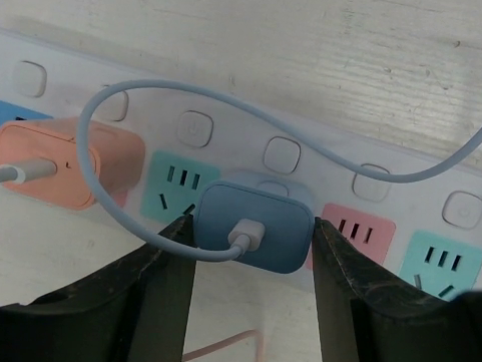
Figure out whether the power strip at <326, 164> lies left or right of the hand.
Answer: right
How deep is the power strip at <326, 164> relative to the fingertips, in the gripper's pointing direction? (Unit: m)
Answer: 0.035 metres
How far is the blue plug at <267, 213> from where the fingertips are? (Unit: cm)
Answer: 1.5 centimetres
